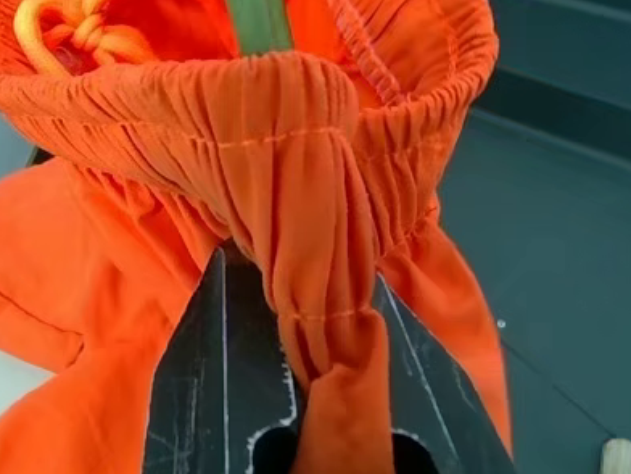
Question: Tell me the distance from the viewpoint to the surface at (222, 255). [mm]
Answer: 72

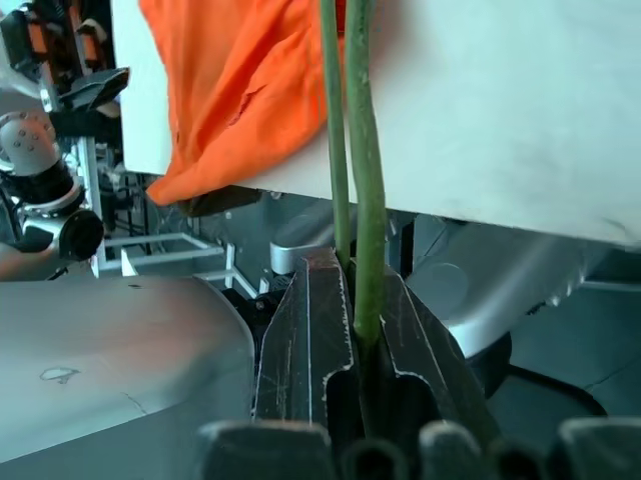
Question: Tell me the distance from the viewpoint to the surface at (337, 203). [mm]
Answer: 89

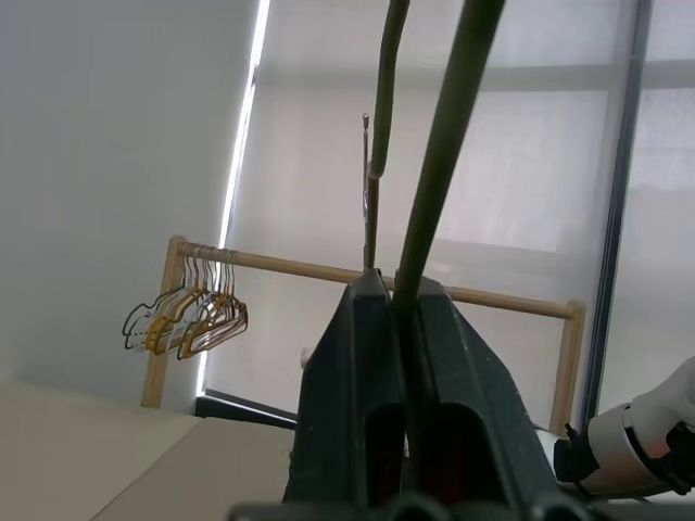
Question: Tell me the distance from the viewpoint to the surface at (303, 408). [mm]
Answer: 63

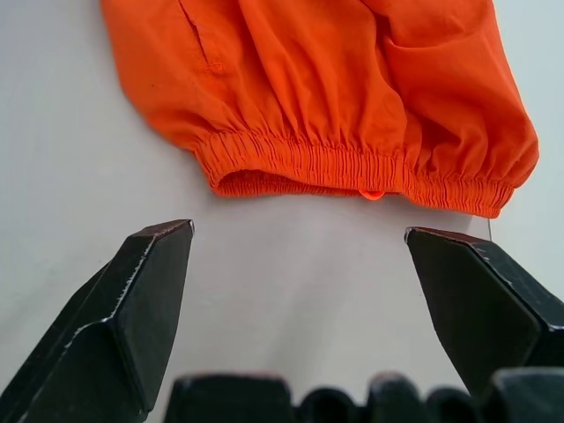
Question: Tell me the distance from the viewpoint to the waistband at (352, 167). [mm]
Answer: 179

